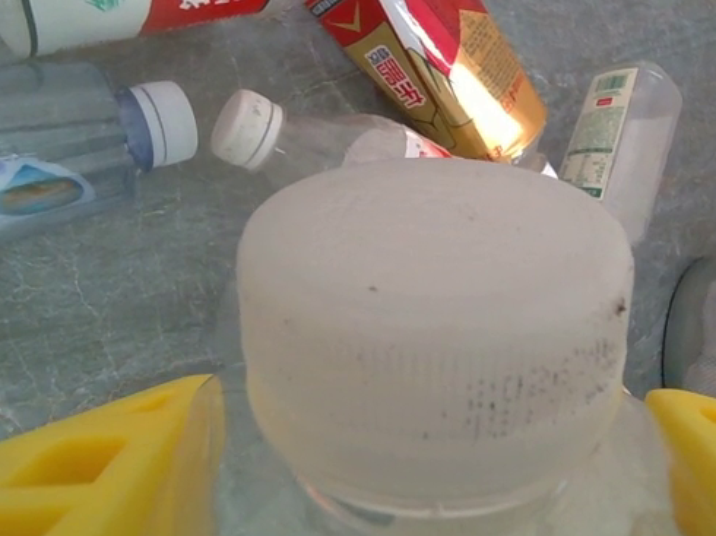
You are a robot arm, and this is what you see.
how far do I still have to push forward to be even with the small white-capped bottle at (621, 139)
(in metres) Round it.
0.30
Do I correct left or right to get aligned with the white cap at (247, 126)?
left
Relative to the gripper, how far over to the left or right is the small white-capped bottle at (621, 139) in metres? Round it. Use signs: + is left.
-0.12
